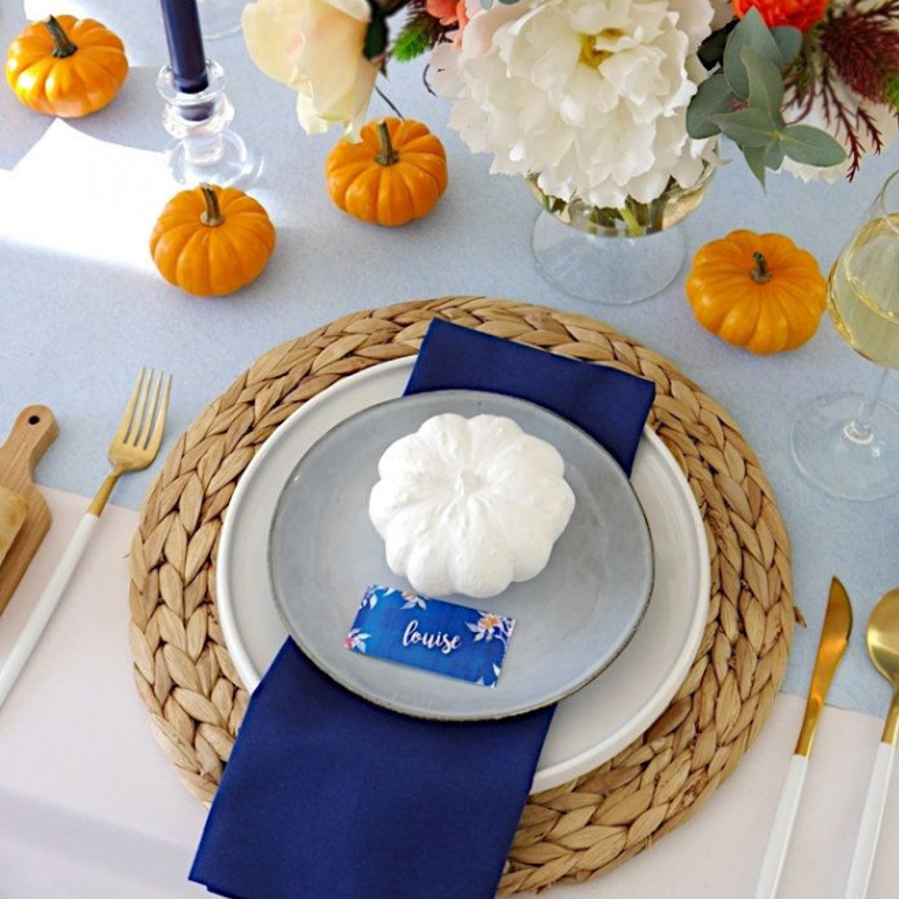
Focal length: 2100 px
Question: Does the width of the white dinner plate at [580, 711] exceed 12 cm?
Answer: Yes.

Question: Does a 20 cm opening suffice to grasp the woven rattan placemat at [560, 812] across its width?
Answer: No.

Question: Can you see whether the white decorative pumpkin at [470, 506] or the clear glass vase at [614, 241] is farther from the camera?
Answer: The clear glass vase.

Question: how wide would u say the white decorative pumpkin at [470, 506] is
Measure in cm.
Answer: 10.6 cm.

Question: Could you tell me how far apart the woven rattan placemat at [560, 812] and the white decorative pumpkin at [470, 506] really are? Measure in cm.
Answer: 16.5 cm.

